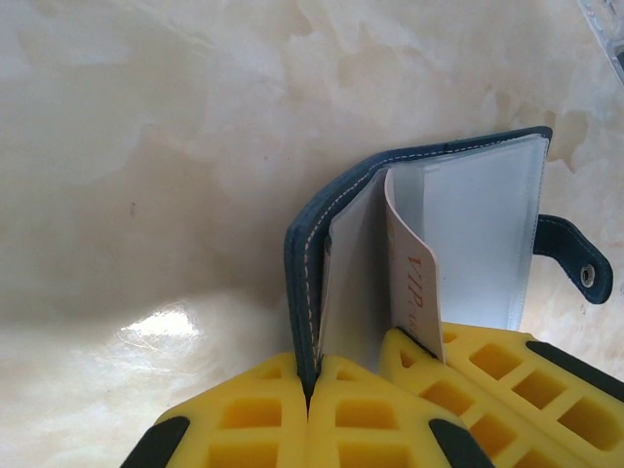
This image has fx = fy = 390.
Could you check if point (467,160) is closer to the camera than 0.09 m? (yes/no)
No.
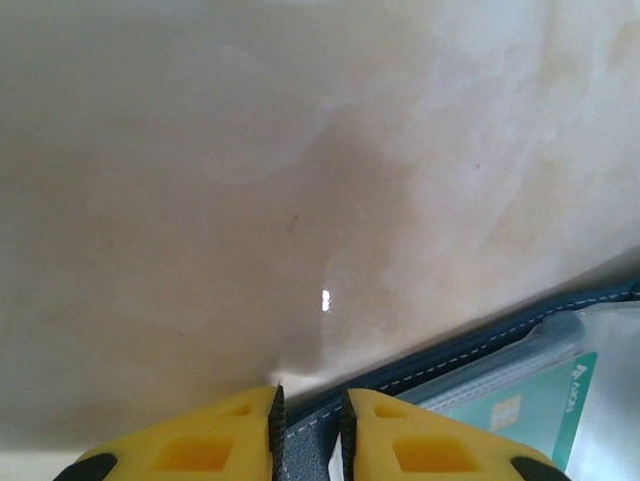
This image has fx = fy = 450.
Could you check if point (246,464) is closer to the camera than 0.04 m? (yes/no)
No.
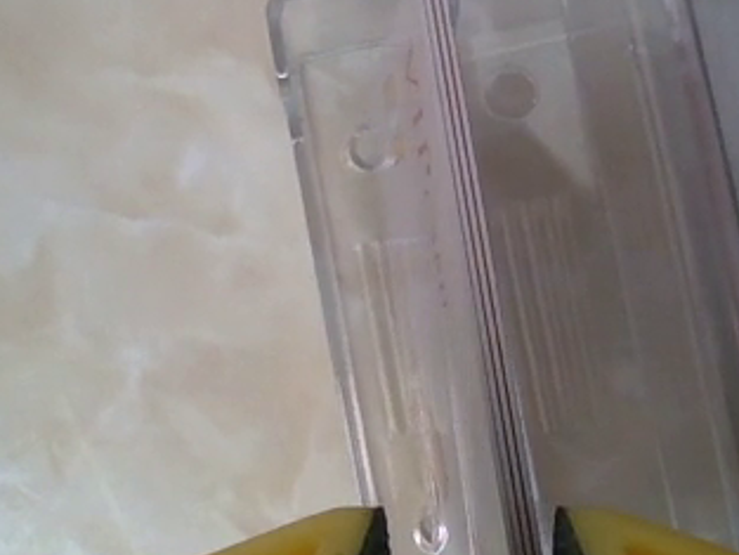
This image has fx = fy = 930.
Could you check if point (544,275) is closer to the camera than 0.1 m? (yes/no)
No.
